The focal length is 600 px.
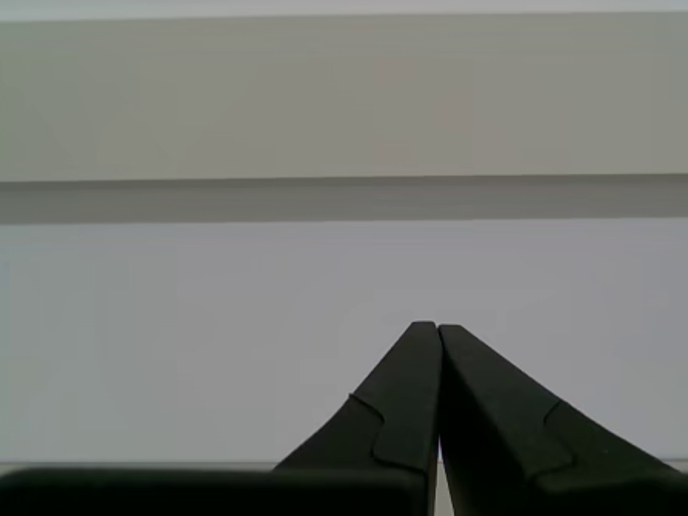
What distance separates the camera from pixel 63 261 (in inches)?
21.77

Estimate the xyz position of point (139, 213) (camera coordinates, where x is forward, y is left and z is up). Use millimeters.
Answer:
(534, 179, 40)

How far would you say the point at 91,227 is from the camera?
1.773 feet

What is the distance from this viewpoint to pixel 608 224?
1.682 feet

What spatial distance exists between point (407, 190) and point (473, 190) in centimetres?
5.7

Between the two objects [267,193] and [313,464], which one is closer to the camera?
[313,464]

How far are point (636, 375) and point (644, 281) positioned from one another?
96mm

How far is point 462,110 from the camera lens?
1.439 ft

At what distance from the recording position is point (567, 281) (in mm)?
533

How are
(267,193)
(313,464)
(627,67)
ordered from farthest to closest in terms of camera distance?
(267,193)
(627,67)
(313,464)

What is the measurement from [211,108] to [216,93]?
1.2cm

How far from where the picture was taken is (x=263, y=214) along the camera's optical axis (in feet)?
1.734

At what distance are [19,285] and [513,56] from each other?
1.560ft

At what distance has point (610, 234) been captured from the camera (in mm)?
516

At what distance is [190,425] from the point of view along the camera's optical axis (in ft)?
1.966

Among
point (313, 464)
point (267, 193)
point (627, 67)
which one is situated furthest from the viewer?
point (267, 193)

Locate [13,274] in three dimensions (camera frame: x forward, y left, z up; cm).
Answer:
(56.0, 30.1, -1.5)

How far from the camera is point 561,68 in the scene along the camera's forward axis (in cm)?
42.4

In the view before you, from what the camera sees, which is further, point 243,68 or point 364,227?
point 364,227

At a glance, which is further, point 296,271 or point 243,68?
point 296,271

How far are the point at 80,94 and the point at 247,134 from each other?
0.125m

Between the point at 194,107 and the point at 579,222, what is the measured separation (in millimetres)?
336

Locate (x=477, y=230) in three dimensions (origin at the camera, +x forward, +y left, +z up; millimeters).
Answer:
(521, -119, 25)
